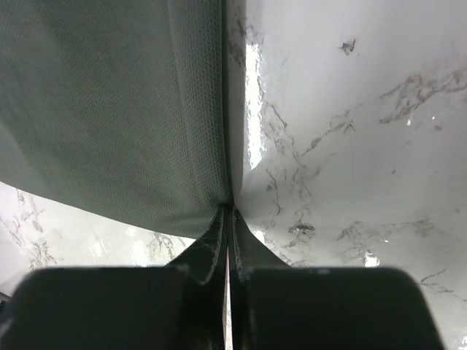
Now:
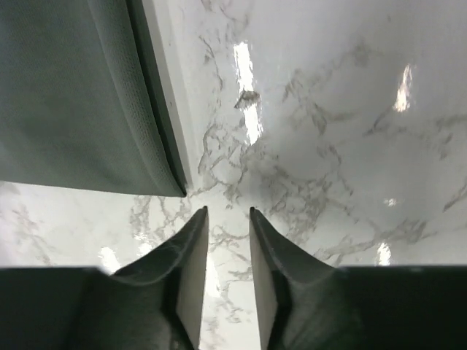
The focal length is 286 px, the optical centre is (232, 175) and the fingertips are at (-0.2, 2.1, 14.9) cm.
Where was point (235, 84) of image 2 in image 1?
[293, 214]
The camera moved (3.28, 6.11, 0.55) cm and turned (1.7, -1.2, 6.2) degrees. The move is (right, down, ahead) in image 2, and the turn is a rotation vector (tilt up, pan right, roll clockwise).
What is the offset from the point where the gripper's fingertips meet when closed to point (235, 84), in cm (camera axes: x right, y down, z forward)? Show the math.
In image 1: (293, 214)
Lens distortion: small
Without the rotation = (293, 214) rotated by (-1.7, 1.2, -6.2) degrees = (304, 216)
Shift in y = 216 - 84 = 132 px
Pixels from centre = 216 - 175 = 41 px
Depth = (focal length * move down - pixels from centre * move ahead) / shift = (286 * 6.11 - 41 * 0.55) / 132 = (1747.46 - 22.55) / 132 = 1724.91 / 132 = 13.1 cm
Right of the camera = (x - centre x) * depth / focal length = (235 - 232) * 13.1 / 286 = 0.1 cm
Down from the camera = (y - centre y) * depth / focal length = (84 - 175) * 13.1 / 286 = -4.2 cm
Offset = (right, down, depth) - fingertips = (0.1, -4.2, 13.1) - (-0.2, 2.1, 14.9) = (0.3, -6.3, -1.8) cm
Between the fingers? no
